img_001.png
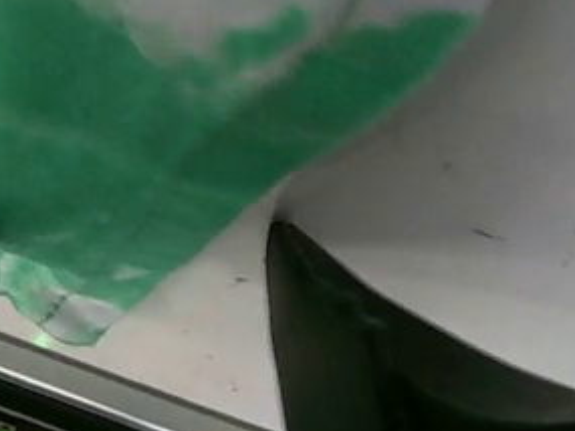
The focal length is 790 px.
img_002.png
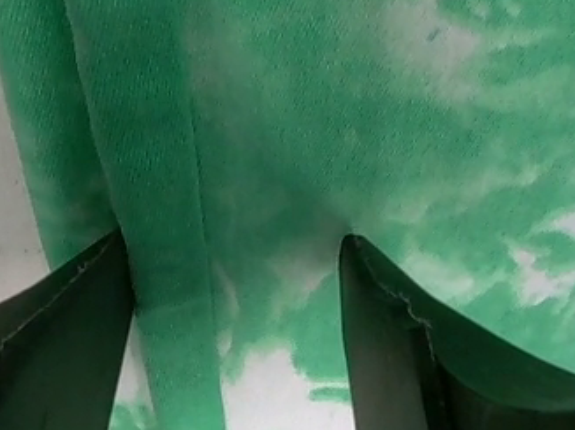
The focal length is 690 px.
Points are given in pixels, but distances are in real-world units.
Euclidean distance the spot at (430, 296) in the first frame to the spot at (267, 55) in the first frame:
6.6 cm
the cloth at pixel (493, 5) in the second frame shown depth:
12.2 cm
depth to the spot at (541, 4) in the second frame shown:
12.2 cm
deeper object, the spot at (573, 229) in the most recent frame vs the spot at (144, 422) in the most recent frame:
the spot at (144, 422) in the most recent frame
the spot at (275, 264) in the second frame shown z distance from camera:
15.4 cm
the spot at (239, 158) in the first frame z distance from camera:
12.6 cm
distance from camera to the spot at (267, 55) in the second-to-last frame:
10.6 cm
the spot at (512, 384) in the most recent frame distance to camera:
7.4 cm
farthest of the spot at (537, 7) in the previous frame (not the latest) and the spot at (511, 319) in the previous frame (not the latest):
the spot at (511, 319) in the previous frame (not the latest)
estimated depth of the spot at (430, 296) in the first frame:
15.3 cm
